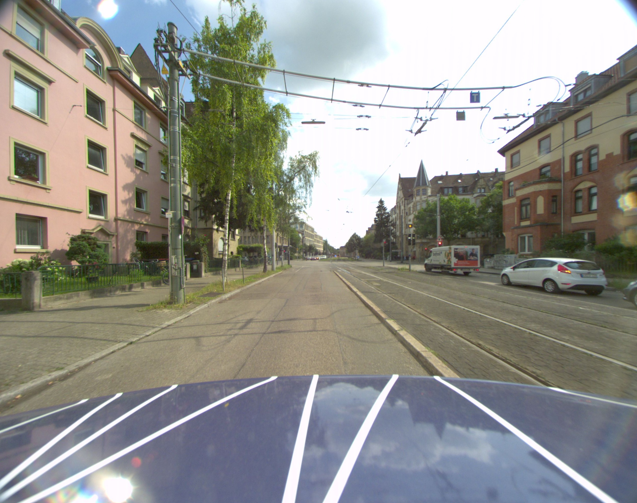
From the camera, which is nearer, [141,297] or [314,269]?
[141,297]

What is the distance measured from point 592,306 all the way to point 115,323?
45.7ft

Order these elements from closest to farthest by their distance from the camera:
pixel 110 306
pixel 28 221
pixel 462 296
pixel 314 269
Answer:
pixel 110 306 < pixel 462 296 < pixel 28 221 < pixel 314 269

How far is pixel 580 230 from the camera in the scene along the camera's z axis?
21.5 metres

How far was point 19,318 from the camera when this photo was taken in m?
5.94

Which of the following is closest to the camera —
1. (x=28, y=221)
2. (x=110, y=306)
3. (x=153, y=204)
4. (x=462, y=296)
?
(x=110, y=306)

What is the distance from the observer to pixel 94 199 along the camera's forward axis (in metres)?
15.8

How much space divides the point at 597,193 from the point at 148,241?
37.1 meters

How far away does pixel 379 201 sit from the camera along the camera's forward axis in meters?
79.3

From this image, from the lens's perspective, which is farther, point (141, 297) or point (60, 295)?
point (141, 297)

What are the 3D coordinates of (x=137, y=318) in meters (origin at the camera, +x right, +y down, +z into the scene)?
(-4.84, 1.81, 6.20)

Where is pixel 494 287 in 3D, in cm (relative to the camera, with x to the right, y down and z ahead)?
(821, 169, 1099)

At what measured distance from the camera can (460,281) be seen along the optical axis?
1324cm

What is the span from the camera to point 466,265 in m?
17.4

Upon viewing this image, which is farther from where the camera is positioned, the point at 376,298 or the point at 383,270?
the point at 383,270

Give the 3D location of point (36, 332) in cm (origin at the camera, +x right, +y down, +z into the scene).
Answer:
(-608, 175, 497)

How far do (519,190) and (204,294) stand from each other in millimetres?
31474

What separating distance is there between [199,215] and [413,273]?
22572 millimetres

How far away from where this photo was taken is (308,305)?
778 cm

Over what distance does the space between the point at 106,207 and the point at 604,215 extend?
37300 mm

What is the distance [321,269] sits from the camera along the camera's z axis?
82.0 ft

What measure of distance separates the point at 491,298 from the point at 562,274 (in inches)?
137

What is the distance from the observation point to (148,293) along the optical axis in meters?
9.89
